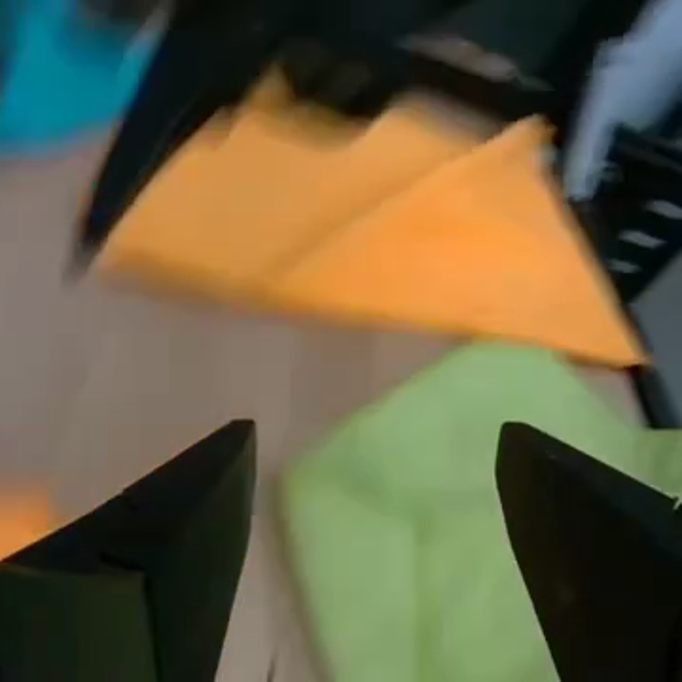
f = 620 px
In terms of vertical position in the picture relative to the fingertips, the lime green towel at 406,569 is further down.
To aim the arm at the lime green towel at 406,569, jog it 0.9 in right and 4.8 in down.
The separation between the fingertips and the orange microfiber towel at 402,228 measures 13.6 in.
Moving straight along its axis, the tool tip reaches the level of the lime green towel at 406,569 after 4.5 in.
